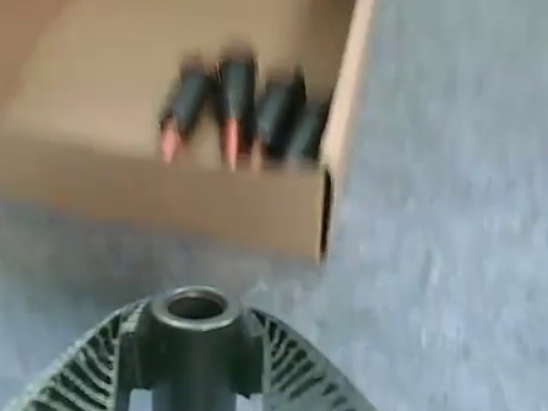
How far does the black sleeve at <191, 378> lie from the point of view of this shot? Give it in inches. 4.0
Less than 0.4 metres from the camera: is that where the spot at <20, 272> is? Yep.
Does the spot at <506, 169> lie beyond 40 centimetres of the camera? Nope.
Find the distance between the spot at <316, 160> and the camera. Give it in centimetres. 24.7
